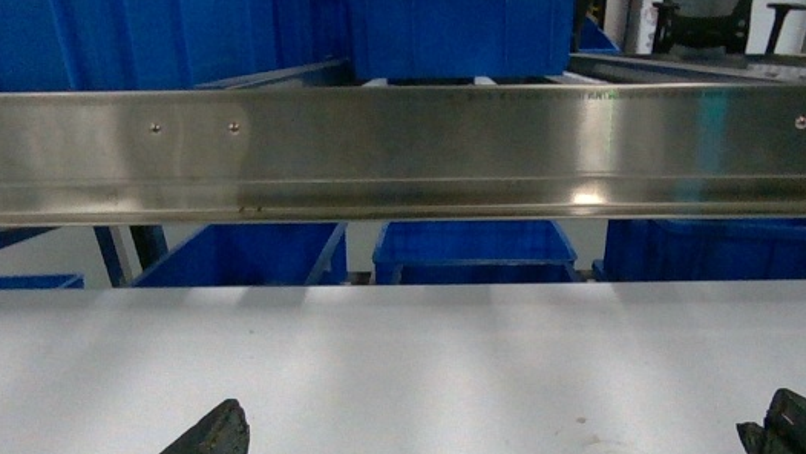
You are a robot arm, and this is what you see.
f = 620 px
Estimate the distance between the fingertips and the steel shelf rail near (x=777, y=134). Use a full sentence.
The gap from the gripper tips to the steel shelf rail near (x=777, y=134) is around 44.5 centimetres.
